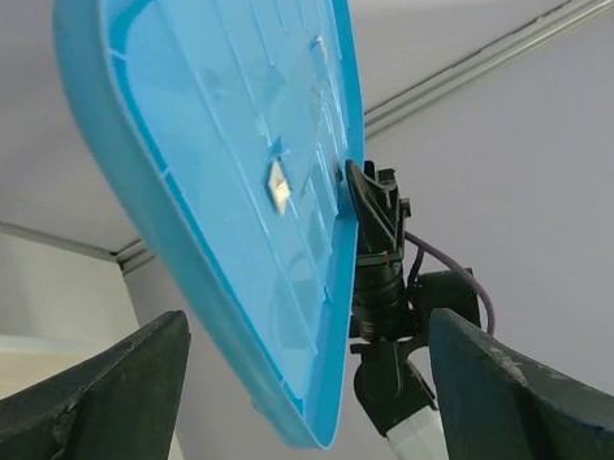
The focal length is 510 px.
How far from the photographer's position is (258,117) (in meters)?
0.220

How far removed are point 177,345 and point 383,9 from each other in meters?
0.605

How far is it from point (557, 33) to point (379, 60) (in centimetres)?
30.3

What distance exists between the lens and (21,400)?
0.274 feet

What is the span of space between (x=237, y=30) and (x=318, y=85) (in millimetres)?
123

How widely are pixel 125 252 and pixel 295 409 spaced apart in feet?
2.531

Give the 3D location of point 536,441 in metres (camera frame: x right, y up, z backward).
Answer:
(0.036, -0.033, -0.076)

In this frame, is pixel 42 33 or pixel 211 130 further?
pixel 42 33

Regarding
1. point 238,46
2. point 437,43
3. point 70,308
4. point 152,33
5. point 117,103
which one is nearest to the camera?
point 117,103

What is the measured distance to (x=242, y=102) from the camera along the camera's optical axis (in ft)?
0.671

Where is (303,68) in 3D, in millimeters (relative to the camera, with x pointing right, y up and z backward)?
(-2, 92, -295)

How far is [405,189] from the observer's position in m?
0.811

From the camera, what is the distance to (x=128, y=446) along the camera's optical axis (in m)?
0.099

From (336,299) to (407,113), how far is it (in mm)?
581

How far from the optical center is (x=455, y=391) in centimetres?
11.8

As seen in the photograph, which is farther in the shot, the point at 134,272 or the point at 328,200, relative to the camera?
the point at 134,272

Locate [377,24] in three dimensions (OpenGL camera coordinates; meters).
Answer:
(0.091, 0.265, -0.663)

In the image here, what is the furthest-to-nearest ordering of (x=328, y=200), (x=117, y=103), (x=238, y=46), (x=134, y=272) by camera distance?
1. (x=134, y=272)
2. (x=328, y=200)
3. (x=238, y=46)
4. (x=117, y=103)

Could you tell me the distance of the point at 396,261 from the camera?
1.344 ft

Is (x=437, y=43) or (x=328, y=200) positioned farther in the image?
(x=437, y=43)

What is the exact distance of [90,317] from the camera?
734 millimetres

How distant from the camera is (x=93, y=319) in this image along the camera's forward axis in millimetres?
739

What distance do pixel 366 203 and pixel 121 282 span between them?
61.0cm
